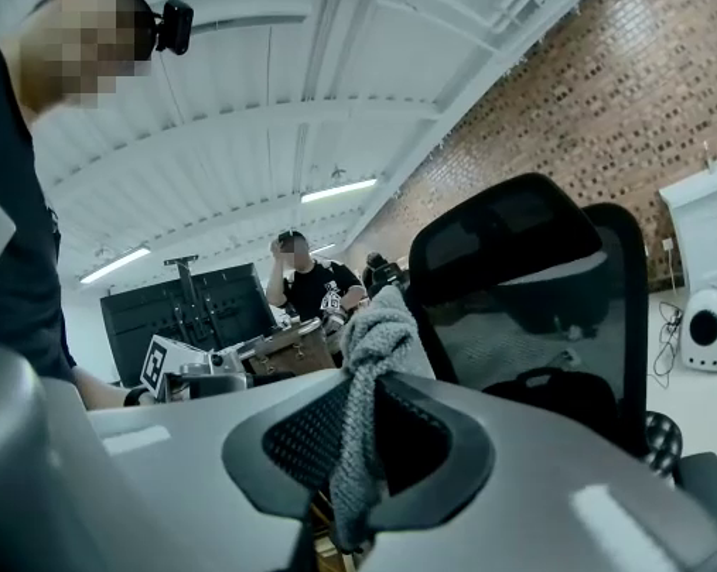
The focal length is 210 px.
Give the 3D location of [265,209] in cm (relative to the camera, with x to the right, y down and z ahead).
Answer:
(-142.8, -113.4, 297.4)

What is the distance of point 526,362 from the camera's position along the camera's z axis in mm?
343

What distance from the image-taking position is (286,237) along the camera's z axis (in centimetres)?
126.5

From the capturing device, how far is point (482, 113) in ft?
5.588

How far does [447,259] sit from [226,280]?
1.635 metres

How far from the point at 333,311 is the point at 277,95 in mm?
1854

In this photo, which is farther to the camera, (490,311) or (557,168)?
(557,168)

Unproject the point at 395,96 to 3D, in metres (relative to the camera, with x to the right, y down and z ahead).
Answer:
(0.399, -2.107, 1.834)

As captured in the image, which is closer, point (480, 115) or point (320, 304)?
point (320, 304)

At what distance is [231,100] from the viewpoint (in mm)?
1214

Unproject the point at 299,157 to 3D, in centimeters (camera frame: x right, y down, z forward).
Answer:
(-74.7, -156.5, 230.3)

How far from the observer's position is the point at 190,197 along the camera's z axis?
2076 mm

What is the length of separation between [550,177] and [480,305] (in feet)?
7.113

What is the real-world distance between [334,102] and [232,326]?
219.4 centimetres

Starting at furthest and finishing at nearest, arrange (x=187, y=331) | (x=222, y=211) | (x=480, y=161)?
(x=222, y=211) → (x=480, y=161) → (x=187, y=331)

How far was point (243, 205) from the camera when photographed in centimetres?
280.0

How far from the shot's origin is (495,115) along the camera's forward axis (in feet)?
5.230

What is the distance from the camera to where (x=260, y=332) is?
1.585 metres

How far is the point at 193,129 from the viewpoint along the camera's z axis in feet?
4.038

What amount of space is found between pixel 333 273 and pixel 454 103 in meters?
2.487

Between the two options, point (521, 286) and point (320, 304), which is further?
point (320, 304)

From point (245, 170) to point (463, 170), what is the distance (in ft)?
8.763

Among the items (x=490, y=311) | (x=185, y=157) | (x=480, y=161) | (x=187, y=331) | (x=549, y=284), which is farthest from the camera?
(x=480, y=161)
